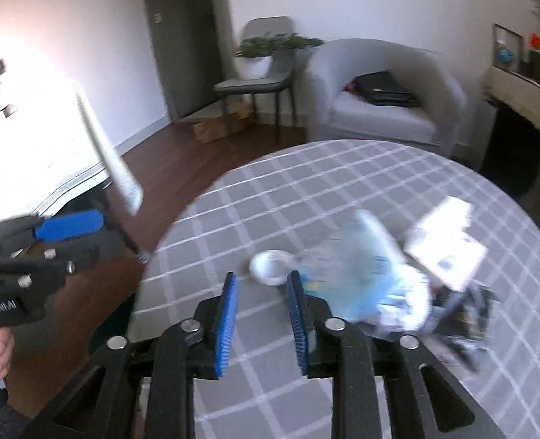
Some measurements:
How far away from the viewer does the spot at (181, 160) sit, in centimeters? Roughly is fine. 150 centimeters
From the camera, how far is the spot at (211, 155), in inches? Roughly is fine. 59 inches
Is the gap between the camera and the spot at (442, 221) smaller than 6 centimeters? No
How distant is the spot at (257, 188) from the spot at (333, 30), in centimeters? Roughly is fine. 146 centimeters
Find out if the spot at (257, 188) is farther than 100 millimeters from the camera Yes
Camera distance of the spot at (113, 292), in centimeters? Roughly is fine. 79 centimeters
